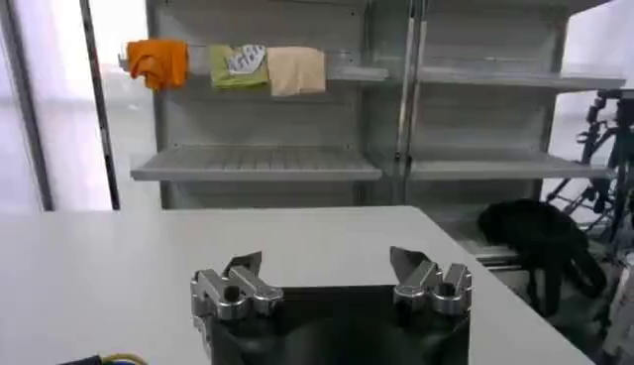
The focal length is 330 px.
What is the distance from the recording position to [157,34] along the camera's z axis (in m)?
1.385

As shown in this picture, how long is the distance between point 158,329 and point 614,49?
2.437 metres

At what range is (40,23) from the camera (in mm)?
1512

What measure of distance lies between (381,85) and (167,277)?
1.091m

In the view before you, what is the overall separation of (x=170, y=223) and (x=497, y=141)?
5.364 ft

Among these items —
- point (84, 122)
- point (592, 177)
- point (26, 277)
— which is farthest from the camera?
point (84, 122)

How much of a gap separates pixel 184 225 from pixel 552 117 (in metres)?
1.846

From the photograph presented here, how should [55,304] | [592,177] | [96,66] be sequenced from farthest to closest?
[592,177]
[96,66]
[55,304]

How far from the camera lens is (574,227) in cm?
123.7

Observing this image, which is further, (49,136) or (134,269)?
(49,136)

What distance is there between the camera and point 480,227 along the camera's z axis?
157.4 cm

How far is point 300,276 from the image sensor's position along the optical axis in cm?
45.0

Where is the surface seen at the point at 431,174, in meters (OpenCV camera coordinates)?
(0.436, -0.057, 1.293)

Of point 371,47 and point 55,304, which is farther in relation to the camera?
point 371,47

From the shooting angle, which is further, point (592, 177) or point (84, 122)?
point (84, 122)

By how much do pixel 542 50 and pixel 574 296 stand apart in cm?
115.4

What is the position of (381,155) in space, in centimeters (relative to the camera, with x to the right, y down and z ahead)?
(24.1, -13.2, 129.7)

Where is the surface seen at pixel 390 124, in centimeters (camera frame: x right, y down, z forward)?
(25.4, -23.2, 118.9)

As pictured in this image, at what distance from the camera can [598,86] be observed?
4.348 feet

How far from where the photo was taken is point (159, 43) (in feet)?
3.418

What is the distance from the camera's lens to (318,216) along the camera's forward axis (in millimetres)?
651

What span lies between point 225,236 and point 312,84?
0.733 meters

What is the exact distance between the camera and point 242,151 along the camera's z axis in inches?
57.76
